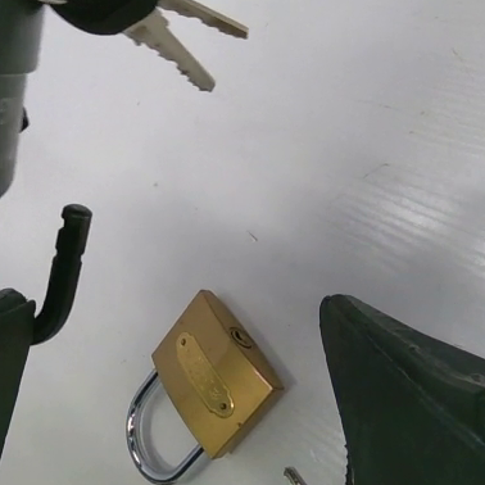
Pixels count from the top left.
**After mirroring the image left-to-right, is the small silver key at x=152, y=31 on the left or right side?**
right

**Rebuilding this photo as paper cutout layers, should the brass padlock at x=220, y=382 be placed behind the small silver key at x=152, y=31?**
yes

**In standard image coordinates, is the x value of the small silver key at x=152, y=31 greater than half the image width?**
no

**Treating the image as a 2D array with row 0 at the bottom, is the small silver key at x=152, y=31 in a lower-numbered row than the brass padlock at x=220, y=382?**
no

